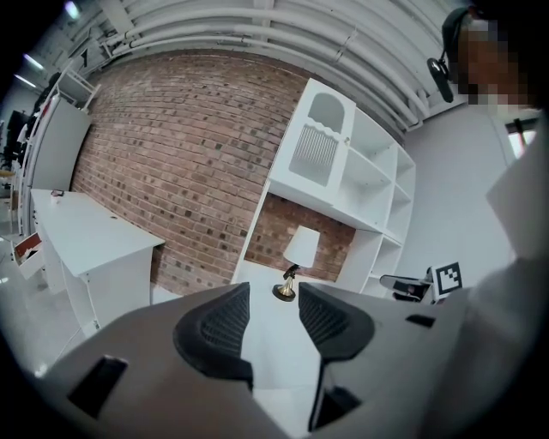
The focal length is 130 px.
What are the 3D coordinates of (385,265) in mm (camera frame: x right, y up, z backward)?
(823, -340, -736)

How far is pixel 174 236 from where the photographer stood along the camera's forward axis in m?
0.735

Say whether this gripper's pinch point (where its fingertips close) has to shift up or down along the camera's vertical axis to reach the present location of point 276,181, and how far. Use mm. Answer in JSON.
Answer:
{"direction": "up", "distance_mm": 200}

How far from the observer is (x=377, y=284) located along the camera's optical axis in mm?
744

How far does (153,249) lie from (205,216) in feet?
1.564

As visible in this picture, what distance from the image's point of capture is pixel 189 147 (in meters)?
0.713

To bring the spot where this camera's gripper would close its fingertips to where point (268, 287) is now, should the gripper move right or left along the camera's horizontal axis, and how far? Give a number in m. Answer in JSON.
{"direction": "left", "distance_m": 0.032}

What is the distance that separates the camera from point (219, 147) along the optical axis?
74.5 cm

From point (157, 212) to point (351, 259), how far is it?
4.445ft

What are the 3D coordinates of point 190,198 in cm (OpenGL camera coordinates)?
(-51.6, 12.9, -74.0)

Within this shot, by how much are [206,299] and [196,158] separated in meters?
0.917

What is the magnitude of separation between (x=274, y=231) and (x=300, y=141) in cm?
54.0

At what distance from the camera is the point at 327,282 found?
83.2 cm

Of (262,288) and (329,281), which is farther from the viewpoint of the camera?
(329,281)

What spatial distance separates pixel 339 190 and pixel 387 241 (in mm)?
477

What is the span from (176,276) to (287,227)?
33.78 inches

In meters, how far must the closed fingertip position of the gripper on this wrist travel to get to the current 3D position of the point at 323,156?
0.561

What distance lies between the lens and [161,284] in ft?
2.391

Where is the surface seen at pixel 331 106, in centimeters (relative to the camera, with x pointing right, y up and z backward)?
(30.2, 57.4, -50.6)

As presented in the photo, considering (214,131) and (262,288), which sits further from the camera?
(214,131)

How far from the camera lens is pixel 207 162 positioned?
29.15 inches

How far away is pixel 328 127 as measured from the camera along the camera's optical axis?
509 millimetres

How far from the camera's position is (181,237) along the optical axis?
74.3 centimetres

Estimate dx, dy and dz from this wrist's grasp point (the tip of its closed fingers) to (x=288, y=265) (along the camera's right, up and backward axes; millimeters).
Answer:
(104, -268, -747)

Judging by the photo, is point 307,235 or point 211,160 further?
point 211,160
